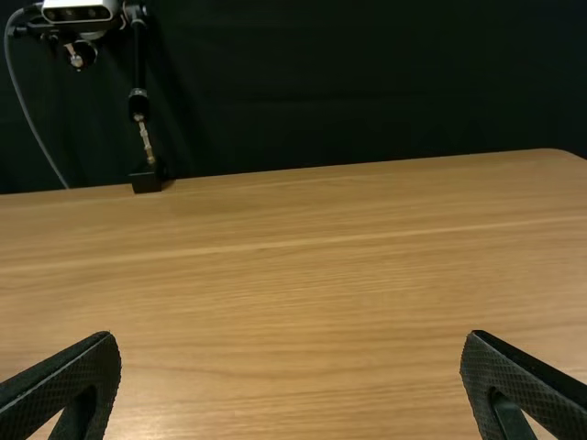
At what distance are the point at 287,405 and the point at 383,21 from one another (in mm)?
624

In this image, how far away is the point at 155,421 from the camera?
0.799 ft

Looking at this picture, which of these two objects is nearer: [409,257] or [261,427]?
[261,427]

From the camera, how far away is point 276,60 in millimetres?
649

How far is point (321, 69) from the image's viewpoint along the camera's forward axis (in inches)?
25.74

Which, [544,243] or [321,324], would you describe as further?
[544,243]

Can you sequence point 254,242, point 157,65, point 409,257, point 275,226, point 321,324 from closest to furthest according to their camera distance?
point 321,324 < point 409,257 < point 254,242 < point 275,226 < point 157,65

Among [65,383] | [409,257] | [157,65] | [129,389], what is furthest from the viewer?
[157,65]

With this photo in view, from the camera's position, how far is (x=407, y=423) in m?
0.229

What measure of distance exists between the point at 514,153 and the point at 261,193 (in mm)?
444

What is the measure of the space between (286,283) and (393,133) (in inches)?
18.49

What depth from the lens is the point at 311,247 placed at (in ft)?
1.351

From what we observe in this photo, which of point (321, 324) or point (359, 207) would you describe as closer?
point (321, 324)

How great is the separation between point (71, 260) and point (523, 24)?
796 millimetres

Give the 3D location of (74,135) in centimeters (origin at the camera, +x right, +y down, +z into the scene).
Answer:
(-42.1, -17.1, 69.7)

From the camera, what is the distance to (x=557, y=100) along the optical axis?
66.8 centimetres

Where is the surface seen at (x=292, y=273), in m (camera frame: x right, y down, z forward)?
(0.005, 0.054, 0.373)

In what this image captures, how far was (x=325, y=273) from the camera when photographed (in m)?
0.369

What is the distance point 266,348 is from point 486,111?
2.104 feet

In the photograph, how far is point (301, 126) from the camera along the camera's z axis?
27.78 inches

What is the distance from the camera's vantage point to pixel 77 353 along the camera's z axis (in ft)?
0.260

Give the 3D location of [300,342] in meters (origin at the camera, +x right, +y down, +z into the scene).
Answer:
(0.010, 0.100, 0.294)

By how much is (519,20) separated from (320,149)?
0.407m
